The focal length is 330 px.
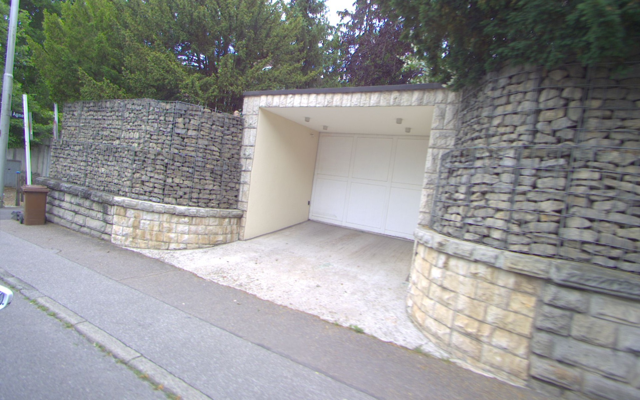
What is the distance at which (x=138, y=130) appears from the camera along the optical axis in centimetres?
699

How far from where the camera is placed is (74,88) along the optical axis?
886 centimetres

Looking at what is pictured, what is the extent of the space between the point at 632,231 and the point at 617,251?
20 centimetres

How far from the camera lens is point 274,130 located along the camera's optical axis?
782 cm

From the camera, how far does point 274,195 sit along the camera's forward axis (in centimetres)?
818

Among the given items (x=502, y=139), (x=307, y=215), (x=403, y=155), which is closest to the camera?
(x=502, y=139)

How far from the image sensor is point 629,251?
9.03 ft

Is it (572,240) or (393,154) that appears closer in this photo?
(572,240)

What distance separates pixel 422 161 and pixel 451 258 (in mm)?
4740

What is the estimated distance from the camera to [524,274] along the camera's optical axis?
300 cm

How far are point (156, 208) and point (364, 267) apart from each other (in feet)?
13.6

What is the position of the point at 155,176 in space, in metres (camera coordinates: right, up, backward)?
(-3.32, 0.63, -6.58)

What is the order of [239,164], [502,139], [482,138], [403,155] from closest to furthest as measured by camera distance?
[502,139], [482,138], [239,164], [403,155]

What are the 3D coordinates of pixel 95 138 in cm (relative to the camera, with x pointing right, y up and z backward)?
(-544, 164, -792)

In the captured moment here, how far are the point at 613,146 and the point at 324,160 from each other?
22.8ft

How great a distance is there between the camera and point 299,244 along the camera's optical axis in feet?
24.4

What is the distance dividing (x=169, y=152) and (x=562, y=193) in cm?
651

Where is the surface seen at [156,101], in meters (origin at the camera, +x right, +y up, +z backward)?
(-4.00, 2.50, -7.96)

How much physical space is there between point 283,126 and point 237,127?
3.86 ft

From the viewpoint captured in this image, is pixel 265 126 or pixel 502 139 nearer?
pixel 502 139

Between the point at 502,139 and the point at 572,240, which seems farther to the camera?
the point at 502,139

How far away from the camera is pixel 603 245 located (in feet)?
9.39

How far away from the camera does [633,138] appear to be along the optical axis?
9.55 feet
